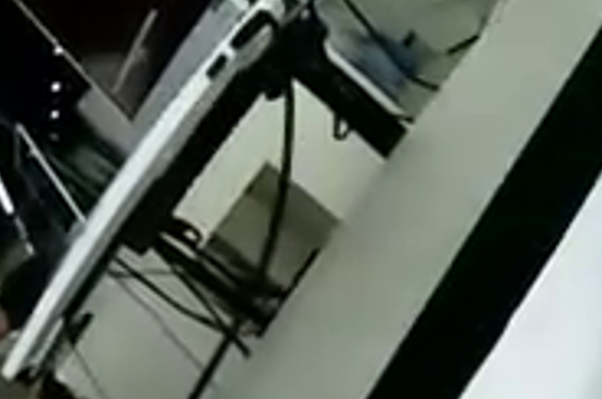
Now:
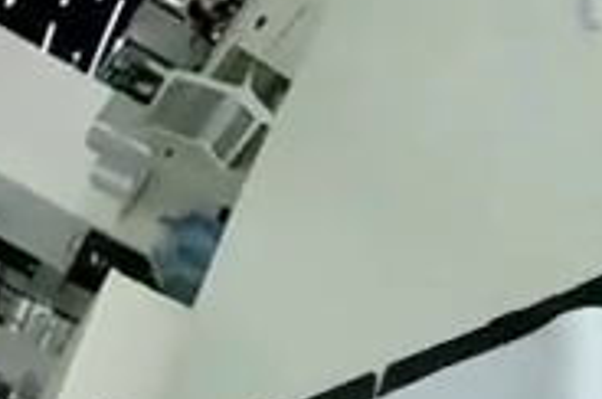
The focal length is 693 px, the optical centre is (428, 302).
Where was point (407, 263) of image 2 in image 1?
out of view
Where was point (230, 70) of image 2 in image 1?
out of view
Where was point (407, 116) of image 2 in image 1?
out of view
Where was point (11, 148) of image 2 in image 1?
out of view
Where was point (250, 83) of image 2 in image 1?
out of view
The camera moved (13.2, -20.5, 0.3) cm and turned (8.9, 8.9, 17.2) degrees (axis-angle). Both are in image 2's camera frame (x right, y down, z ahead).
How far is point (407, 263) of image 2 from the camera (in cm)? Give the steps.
Match in image 1: out of view, so can't triangulate
Depth by eye ≈ 25.5 cm
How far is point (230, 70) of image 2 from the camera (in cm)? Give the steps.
Match in image 1: out of view, so can't triangulate
Depth by eye ≈ 296.5 cm
